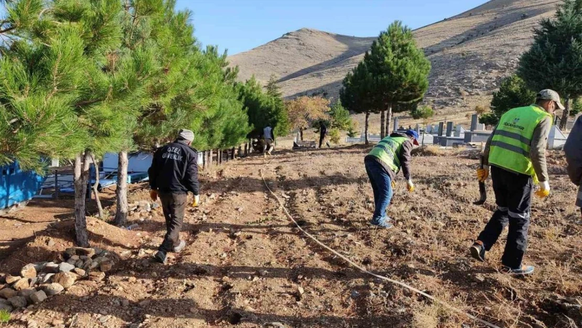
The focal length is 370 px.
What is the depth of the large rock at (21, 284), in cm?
379.0
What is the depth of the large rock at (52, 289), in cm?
362.1
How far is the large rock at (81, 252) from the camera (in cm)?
460.7
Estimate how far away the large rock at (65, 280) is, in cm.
376.6
